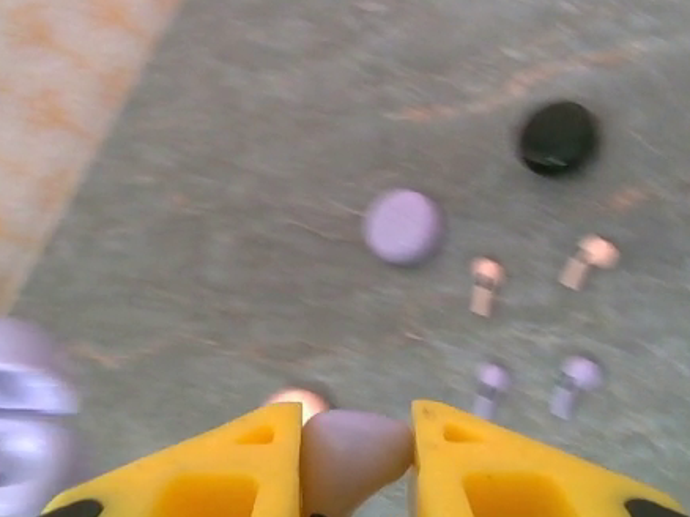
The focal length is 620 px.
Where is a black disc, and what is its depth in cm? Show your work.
Position in the image: (560, 137)
Edge pixels: (519, 138), (597, 138)
Span in pixels = 597 - 519 = 78 px
Actual span ~ 4.6 cm
Depth = focal length * actual span / span in pixels = 620 * 4.6 / 78 = 36.6 cm
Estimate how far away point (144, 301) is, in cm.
52.5
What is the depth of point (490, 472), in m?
0.070
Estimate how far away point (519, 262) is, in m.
0.366
